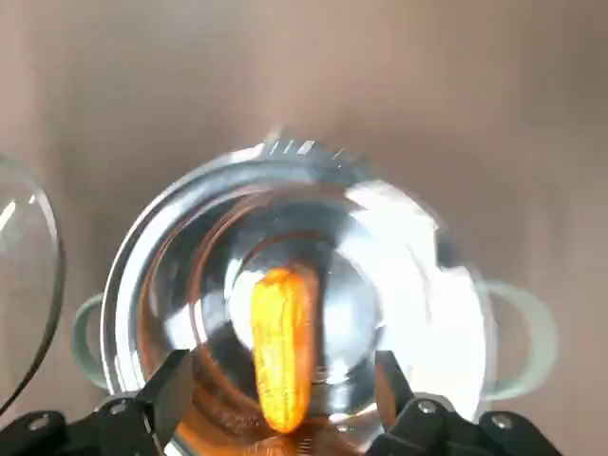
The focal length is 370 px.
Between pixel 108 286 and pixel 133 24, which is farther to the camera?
pixel 133 24

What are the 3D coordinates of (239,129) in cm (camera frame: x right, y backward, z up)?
(-6.3, -35.4, 9.6)

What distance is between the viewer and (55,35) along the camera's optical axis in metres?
0.38

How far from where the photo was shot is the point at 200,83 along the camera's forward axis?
1.174 feet

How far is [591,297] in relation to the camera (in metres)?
0.31

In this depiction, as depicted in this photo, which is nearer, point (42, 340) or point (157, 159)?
point (157, 159)

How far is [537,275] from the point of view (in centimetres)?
31.7

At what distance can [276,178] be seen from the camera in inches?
9.20

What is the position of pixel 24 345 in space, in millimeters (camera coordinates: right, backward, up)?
(-315, -409, -130)

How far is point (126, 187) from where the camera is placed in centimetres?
37.8

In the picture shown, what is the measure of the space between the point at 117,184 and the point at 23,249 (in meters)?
0.14

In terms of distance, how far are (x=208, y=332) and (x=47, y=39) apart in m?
0.35

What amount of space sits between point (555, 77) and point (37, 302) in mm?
556

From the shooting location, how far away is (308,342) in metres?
0.29

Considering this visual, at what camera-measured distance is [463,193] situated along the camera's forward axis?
0.32 metres

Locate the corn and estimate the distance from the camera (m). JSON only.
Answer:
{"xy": [281, 348], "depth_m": 0.271}

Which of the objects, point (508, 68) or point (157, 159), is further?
point (157, 159)

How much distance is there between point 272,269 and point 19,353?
322 millimetres
